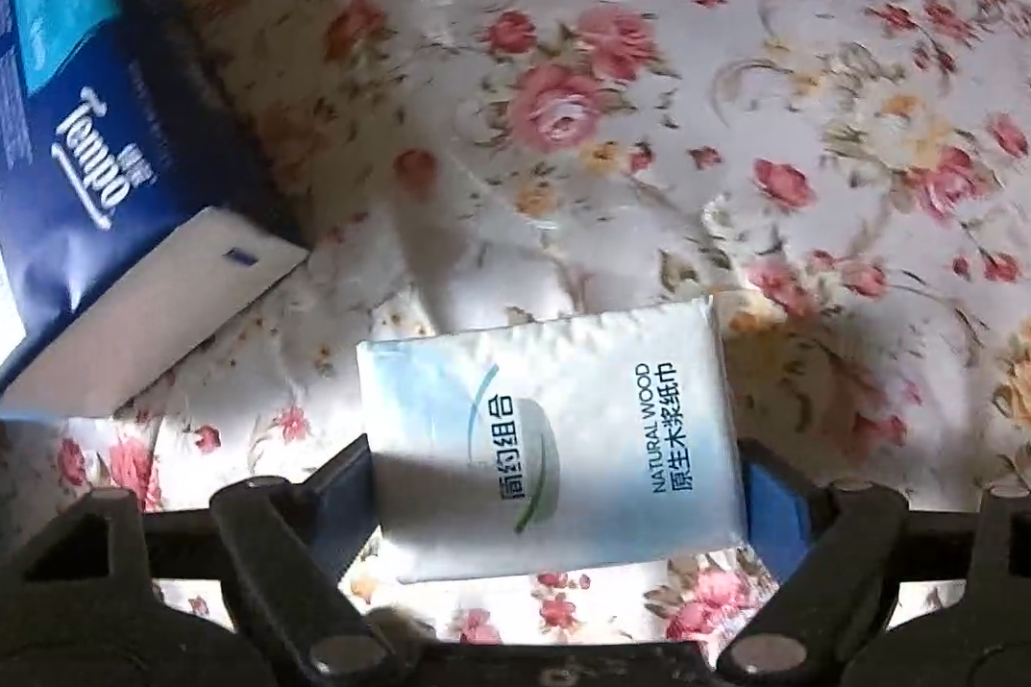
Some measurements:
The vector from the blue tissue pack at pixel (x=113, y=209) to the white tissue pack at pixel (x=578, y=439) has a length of 12 centimeters.
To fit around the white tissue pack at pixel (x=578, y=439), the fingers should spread 4 centimeters.
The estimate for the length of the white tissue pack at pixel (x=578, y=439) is 6 centimeters.
